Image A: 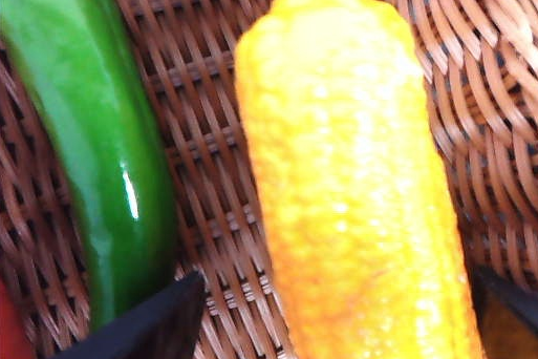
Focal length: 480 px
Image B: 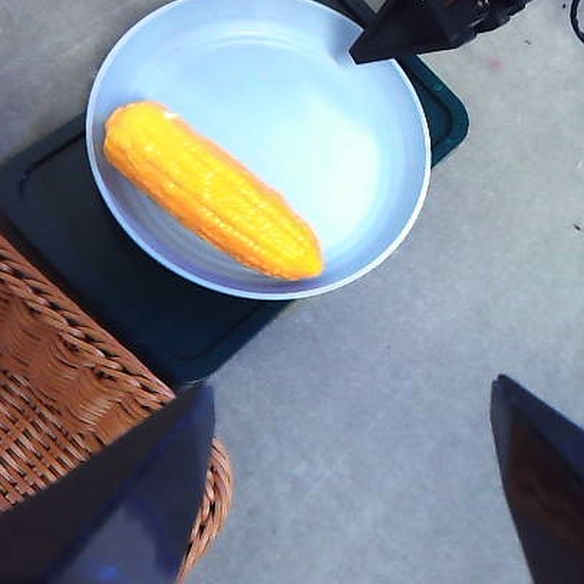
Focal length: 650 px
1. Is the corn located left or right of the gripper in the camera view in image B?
left
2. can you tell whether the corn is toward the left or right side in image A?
right
